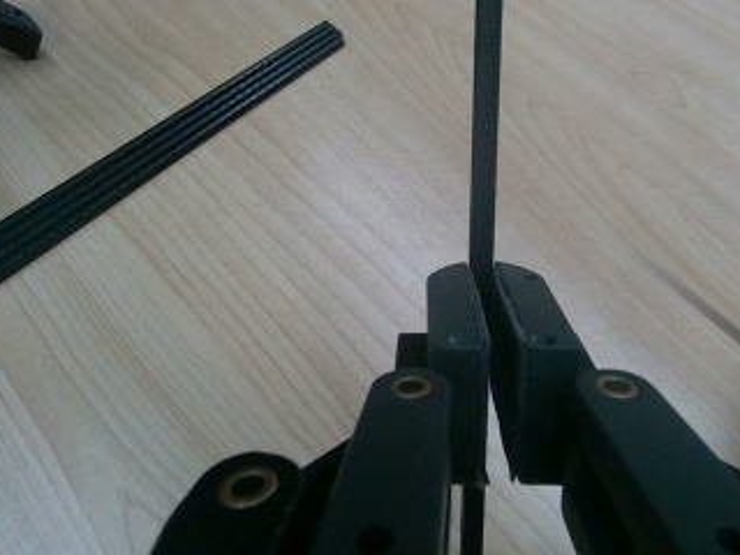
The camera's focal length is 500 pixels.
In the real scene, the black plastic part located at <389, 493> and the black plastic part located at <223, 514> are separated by 21 mm, point to point.
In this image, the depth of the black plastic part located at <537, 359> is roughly 93 mm.
